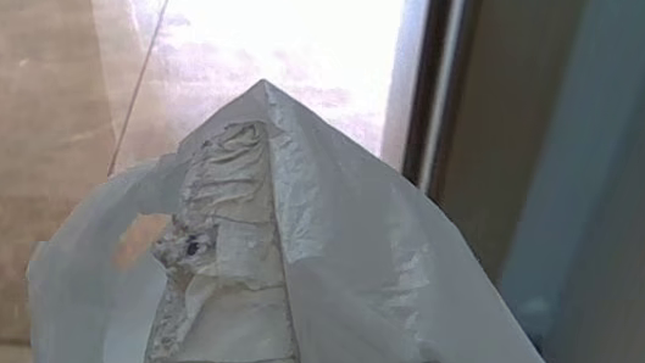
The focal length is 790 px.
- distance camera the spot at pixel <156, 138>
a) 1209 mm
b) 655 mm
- a
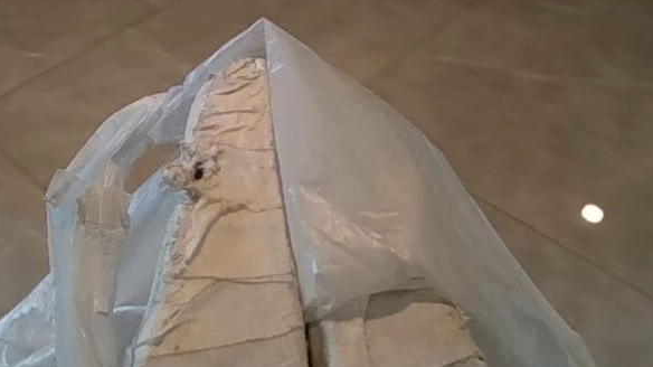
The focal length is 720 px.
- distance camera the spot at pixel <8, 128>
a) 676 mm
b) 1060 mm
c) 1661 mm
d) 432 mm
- b
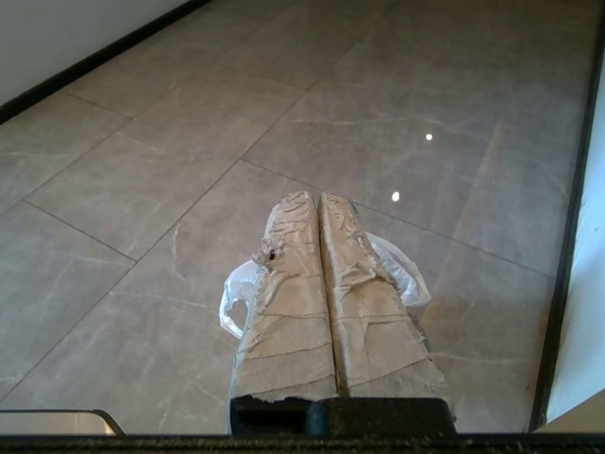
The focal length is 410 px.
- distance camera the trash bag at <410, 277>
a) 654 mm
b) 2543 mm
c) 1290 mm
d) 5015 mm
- a
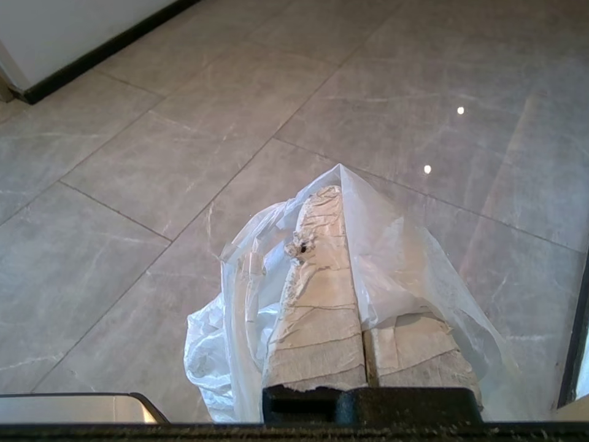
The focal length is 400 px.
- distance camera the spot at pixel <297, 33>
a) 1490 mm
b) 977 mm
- a
